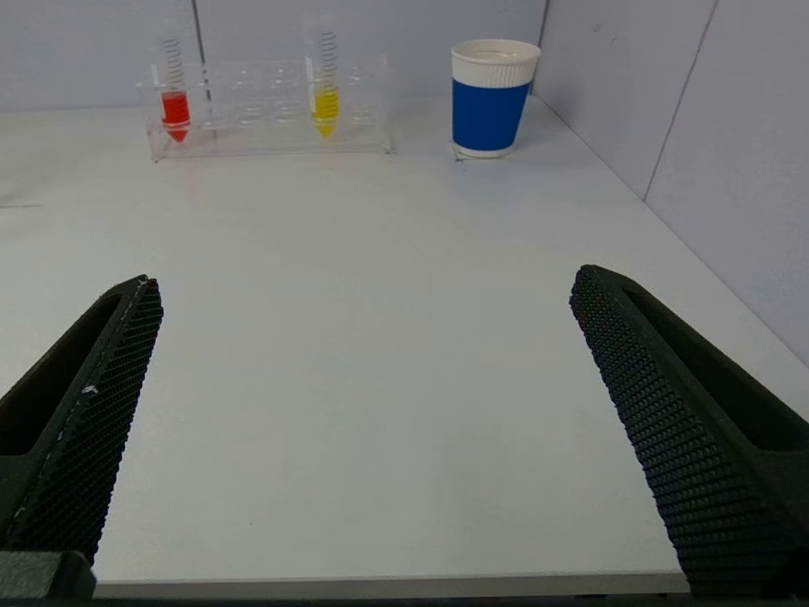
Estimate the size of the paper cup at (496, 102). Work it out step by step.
True size ≈ 10.8 cm
Endpoints: (496, 40), (496, 156)
Apparent size = 156 - 40 = 116 px
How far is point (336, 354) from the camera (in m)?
0.314
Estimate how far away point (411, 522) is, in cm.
23.0
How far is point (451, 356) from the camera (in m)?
0.310
